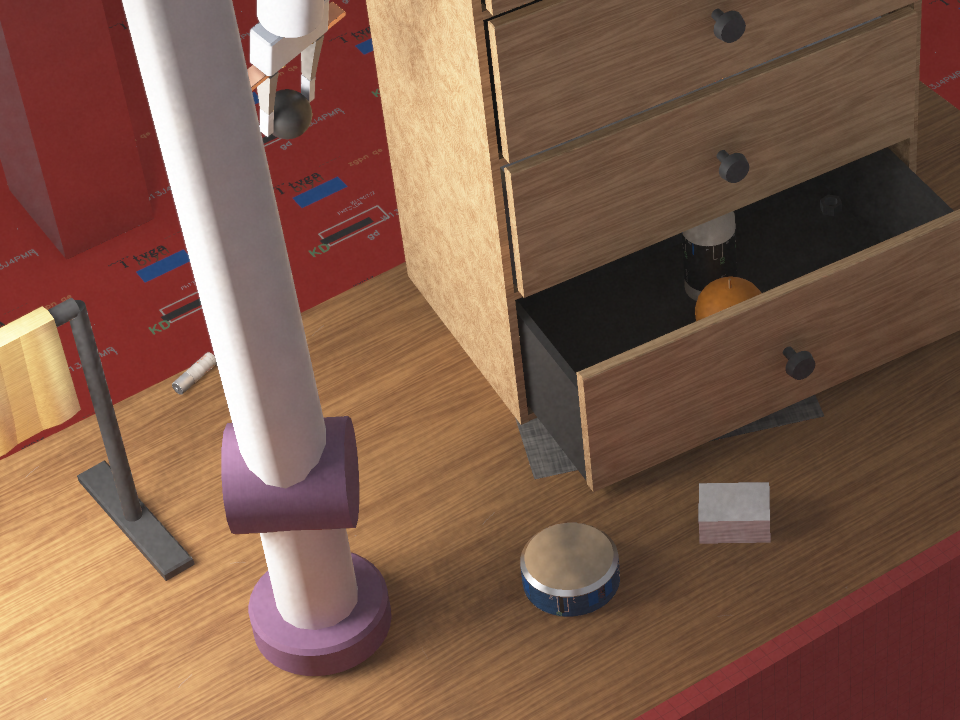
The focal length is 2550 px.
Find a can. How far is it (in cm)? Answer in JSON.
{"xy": [570, 569], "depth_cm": 219.0}
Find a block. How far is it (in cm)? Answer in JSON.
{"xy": [734, 512], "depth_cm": 222.8}
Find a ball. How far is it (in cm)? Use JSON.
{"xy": [291, 114], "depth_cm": 216.3}
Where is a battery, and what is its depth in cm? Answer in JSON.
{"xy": [194, 373], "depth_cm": 244.2}
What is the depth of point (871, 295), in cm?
229.9
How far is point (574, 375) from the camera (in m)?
2.23
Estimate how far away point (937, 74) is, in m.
3.95
